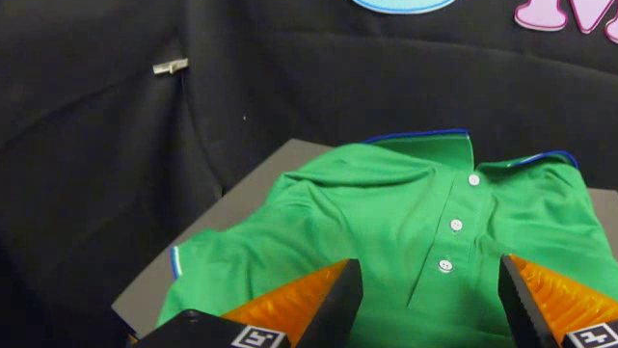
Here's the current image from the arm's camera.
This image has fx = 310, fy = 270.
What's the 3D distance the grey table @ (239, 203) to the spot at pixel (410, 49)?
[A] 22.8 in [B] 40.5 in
[A]
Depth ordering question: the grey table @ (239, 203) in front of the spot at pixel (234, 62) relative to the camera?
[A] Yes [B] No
[A]
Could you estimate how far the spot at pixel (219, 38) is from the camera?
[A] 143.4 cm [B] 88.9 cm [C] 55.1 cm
[B]
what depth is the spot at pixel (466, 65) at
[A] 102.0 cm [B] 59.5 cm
[B]
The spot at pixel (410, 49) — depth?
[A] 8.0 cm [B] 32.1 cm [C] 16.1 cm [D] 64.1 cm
[D]
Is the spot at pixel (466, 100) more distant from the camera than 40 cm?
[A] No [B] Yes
[B]
